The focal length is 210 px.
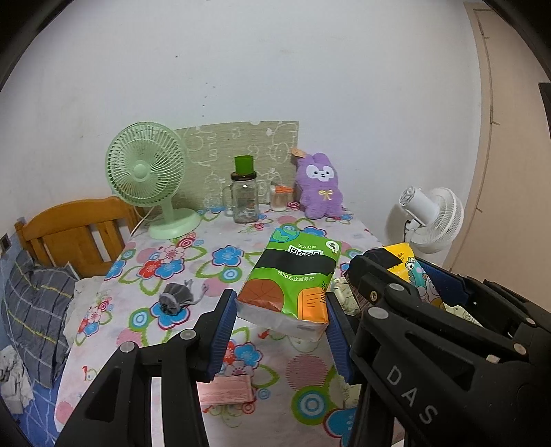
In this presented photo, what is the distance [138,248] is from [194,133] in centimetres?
38.2

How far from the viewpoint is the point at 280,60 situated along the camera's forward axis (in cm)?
48.0

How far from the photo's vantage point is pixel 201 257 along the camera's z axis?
0.465 m

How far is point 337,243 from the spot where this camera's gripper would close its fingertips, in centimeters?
5.5

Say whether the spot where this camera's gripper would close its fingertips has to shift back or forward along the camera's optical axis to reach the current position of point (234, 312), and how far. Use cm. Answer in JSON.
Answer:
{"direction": "back", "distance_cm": 2.2}

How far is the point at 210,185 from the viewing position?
66.7 centimetres

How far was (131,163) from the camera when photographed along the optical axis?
36.8 centimetres

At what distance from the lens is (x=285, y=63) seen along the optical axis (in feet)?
1.602

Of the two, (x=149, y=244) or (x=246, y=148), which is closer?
(x=149, y=244)

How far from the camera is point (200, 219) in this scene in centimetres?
62.5

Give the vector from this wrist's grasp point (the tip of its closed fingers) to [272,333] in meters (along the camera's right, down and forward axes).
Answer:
(-0.007, 0.108, 0.174)

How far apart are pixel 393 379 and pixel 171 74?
30.17 inches

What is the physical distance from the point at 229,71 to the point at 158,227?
51.9 centimetres

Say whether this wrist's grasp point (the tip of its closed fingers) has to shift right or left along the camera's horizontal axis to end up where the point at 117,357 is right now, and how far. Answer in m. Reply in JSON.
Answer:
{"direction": "left", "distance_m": 0.062}

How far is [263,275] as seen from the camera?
12.2cm

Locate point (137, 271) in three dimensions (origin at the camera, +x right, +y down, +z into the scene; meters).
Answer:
(-0.327, 0.073, 0.414)

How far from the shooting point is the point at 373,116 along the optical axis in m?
0.616

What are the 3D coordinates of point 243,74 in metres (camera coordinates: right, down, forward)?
(-0.103, -0.504, 0.492)

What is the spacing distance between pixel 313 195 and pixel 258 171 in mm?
206

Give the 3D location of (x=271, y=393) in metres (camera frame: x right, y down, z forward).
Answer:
(-0.008, 0.196, 0.219)

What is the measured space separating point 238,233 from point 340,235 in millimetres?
271

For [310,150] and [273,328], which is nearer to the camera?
[273,328]

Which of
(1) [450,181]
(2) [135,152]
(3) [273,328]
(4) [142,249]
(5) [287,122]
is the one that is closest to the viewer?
(3) [273,328]

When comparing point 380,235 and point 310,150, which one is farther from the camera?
point 380,235

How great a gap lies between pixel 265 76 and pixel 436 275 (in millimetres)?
674

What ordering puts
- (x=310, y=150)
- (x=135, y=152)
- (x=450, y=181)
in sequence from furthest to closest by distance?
(x=450, y=181), (x=310, y=150), (x=135, y=152)

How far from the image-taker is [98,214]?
0.578 meters
